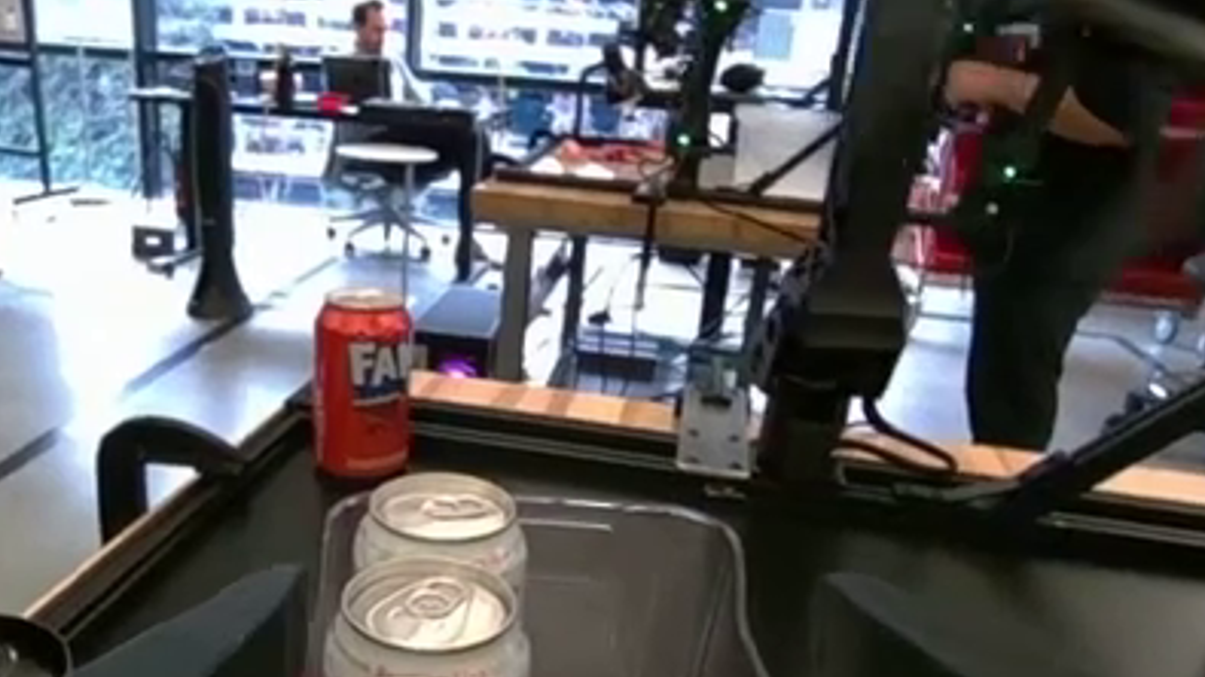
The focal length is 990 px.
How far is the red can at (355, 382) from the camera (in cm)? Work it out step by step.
Physical size ≈ 6.2 cm
Endpoints: (315, 382), (407, 382)
Size in the image = 407 - 315 = 92 px
Depth = focal length * physical size / size in the image = 990 * 6.2 / 92 = 66.7 cm
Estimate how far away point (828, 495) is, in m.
0.687
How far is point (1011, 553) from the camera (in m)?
0.648
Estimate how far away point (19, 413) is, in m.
2.877
